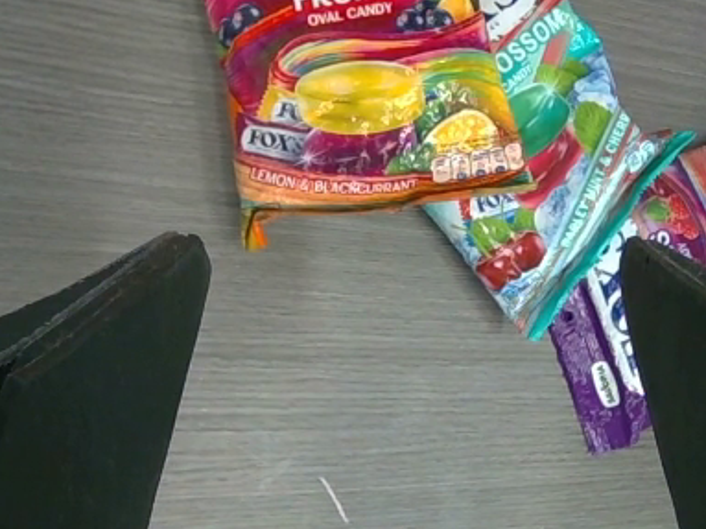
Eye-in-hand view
- Against the teal-green bag seen at (546, 148), is the red-orange bag seen at (362, 65) down or up in the picture?
1) down
2) up
- 2
- Which direction, right or left, takes the gripper farther from the teal-green bag seen at (546, 148)?
1) right
2) left
- 2
- In relation to the red-orange bag seen at (362, 65), is the teal-green bag seen at (546, 148) right or left in the image?
1) left
2) right
- 2
- Moving the gripper 30 cm ahead, are its fingertips carried past the teal-green bag seen at (546, 148)?
1) Yes
2) No
- 1
